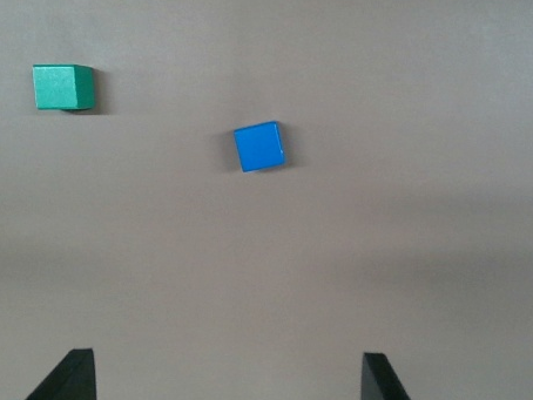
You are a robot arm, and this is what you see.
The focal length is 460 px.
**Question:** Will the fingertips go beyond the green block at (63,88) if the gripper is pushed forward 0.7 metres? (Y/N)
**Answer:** Y

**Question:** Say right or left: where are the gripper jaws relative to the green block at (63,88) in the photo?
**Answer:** right

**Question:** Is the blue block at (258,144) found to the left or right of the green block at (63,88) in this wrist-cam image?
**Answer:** right

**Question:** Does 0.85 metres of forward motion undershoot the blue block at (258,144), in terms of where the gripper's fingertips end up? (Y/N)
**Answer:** N

